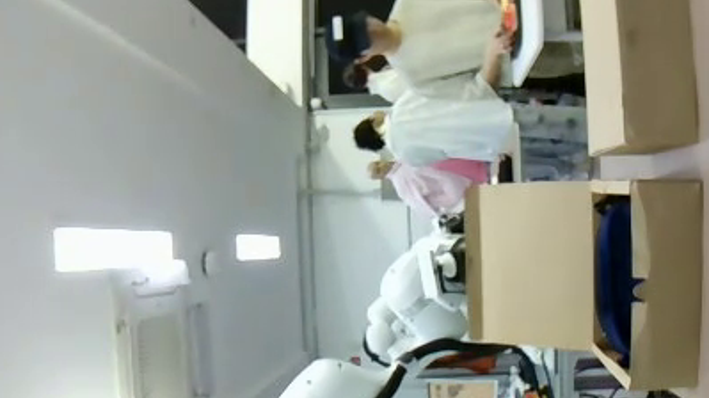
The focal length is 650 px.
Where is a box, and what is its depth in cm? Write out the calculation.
Location: (532, 231)
Edge pixels: (583, 183), (583, 349)
Size in the image = 349 - 183 = 166 px
Actual size ≈ 24.4 cm
Distance from the camera = focal length × actual size / size in the image = 650 × 24.4 / 166 = 95.5 cm
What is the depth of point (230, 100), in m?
4.24
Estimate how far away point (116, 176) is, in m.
2.74
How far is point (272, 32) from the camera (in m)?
5.84
